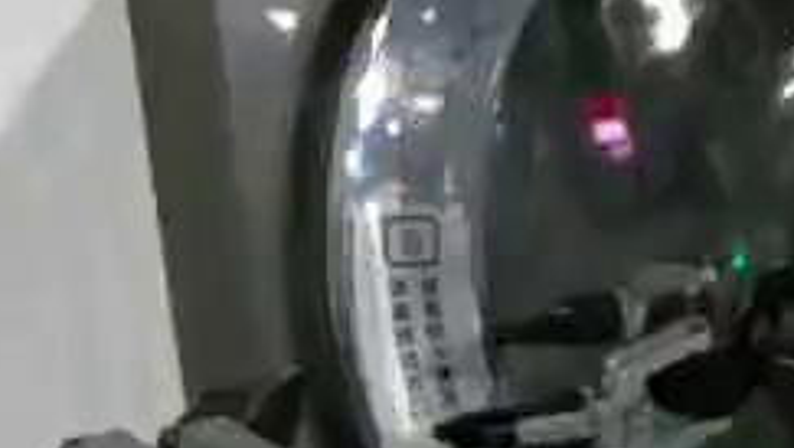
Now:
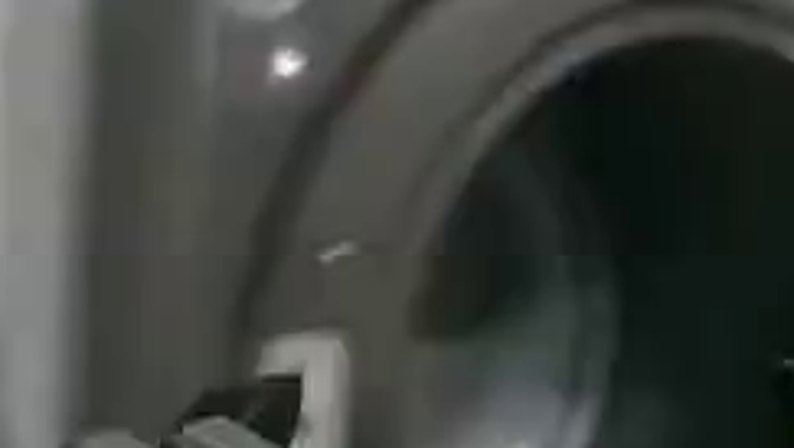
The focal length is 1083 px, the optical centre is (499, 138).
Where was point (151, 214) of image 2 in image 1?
[203, 137]
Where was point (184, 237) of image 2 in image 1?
[231, 151]
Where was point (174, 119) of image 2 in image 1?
[205, 53]
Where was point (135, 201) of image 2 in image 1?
[189, 129]
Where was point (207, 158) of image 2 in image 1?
[237, 81]
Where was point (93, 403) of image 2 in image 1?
[190, 304]
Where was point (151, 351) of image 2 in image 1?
[224, 252]
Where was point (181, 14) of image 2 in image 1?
out of view
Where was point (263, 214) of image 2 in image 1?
[294, 120]
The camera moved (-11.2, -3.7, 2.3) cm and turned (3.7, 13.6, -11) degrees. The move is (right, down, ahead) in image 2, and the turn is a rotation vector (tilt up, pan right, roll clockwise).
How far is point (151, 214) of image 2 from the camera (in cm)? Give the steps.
Match in image 1: (203, 137)
Lens distortion: small
Corrected for the turn = (203, 137) rotated by (-3.7, -13.6, 11) degrees = (-98, 122)
Disparity in x = -98 - 151 = -249 px
Pixels from centre = -98 - 499 = -597 px
Depth = (focal length × move right - pixels from centre × move ahead) / disparity = (1083 × (-11.2) - (-597) × 2.3) / (-249) = (-12129.6 - (-1373.1)) / (-249) = -10756.5 / (-249) = 43.2 cm
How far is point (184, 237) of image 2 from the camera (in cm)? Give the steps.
Match in image 1: (231, 151)
Lens distortion: small
Corrected for the turn = (231, 151) rotated by (-3.7, -13.6, 11) degrees = (-68, 143)
Disparity in x = -68 - 184 = -252 px
Pixels from centre = -68 - 499 = -567 px
Depth = (focal length × move right - pixels from centre × move ahead) / disparity = (1083 × (-11.2) - (-567) × 2.3) / (-252) = (-12129.6 - (-1304.1)) / (-252) = -10825.5 / (-252) = 43.0 cm
